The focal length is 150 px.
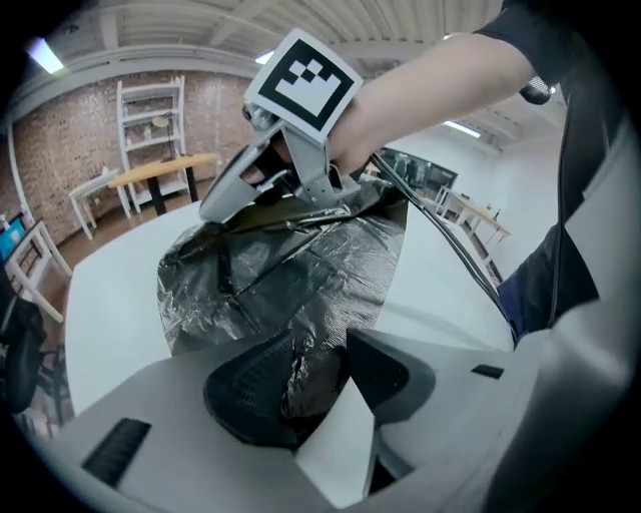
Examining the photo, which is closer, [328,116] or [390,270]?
[328,116]

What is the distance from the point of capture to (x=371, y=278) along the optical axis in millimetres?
182

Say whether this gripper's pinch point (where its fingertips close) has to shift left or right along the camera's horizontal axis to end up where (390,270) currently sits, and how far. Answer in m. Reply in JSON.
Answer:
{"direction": "right", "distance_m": 0.093}

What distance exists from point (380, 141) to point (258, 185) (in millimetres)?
125

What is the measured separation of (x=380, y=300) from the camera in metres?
0.160

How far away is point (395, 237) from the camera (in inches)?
10.03

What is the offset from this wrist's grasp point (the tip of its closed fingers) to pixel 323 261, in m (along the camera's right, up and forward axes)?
(-0.001, 0.044, 0.083)

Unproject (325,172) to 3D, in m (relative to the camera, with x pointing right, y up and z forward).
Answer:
(0.007, 0.075, 0.129)

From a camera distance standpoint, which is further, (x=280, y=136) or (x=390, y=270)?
(x=390, y=270)

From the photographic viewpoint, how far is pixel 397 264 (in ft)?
0.684

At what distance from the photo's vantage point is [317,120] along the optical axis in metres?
0.089

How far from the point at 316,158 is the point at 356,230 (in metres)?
0.155

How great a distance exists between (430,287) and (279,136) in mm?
251

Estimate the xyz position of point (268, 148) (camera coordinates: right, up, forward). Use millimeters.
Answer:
(-41, 89, 110)

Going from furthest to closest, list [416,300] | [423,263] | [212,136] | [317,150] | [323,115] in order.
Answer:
[212,136]
[423,263]
[416,300]
[317,150]
[323,115]

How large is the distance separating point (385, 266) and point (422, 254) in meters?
0.102

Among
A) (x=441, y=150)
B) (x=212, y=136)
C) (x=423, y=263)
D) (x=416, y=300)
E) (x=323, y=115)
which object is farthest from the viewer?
(x=441, y=150)

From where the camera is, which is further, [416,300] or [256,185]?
[416,300]

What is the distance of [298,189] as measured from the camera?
0.498 feet

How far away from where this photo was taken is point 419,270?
20.8 centimetres

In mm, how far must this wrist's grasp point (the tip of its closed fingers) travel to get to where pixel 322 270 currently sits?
80

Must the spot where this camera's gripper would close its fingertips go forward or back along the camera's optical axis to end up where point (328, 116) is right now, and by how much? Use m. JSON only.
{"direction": "back", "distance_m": 0.021}

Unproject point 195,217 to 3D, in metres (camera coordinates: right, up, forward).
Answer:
(-0.223, 0.066, 0.231)

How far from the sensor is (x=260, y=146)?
0.101 metres

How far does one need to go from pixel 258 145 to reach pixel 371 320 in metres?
0.186

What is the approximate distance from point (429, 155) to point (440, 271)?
6.076 m

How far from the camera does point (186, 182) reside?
2090 millimetres
